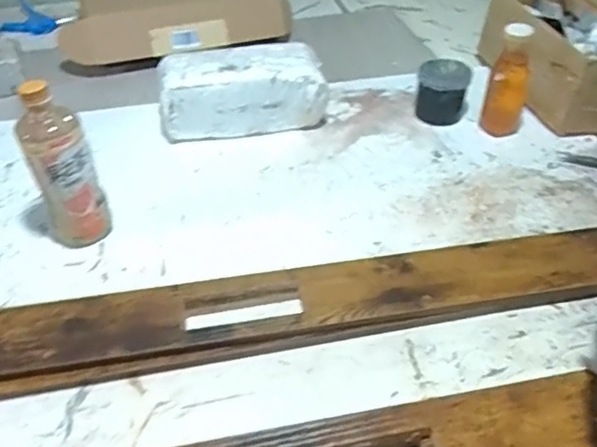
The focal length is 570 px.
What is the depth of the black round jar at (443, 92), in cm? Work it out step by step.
Opposite edges: (443, 58), (443, 125)
Physical span ≈ 10.6 cm
Span in pixels = 125 − 58 = 67 px
Depth = focal length × physical span ÷ span in pixels = 570 × 10.6 ÷ 67 = 90.2 cm
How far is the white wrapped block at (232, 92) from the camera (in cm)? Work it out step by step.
Opposite edges: (159, 101), (328, 84)
Physical span ≈ 25.8 cm
Span in pixels = √((328 − 159)² + (101 − 84)²) = 170 px
Depth = focal length × physical span ÷ span in pixels = 570 × 25.8 ÷ 170 = 86.5 cm
